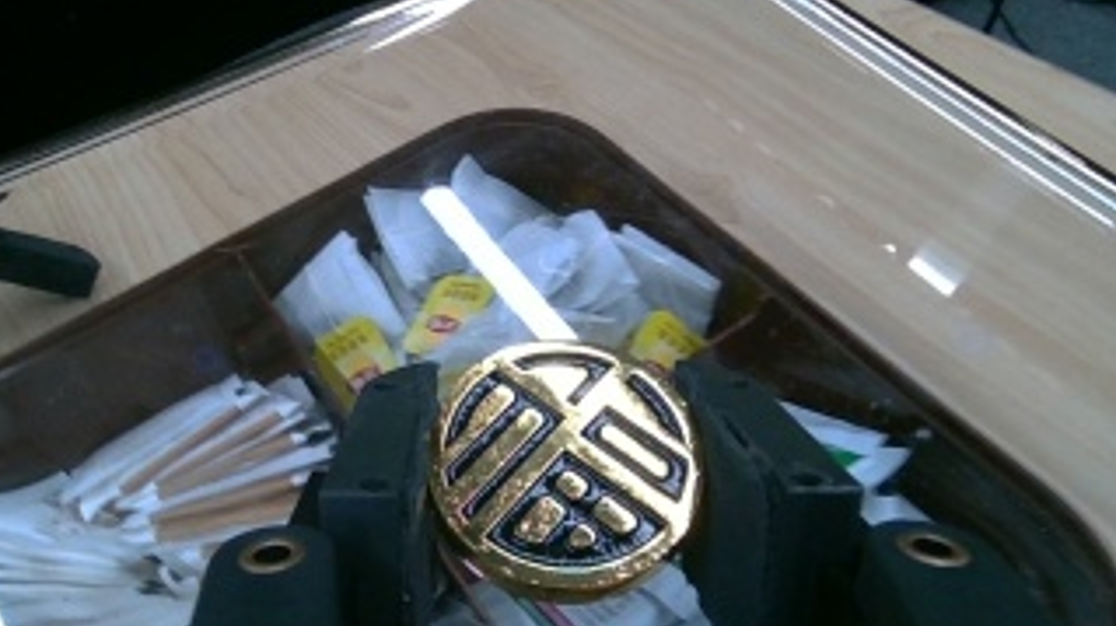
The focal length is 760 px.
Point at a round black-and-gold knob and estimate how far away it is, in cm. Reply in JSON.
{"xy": [564, 480], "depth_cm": 8.8}
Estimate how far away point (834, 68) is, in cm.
37.2
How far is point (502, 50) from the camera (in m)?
0.407
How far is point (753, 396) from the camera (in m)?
0.090
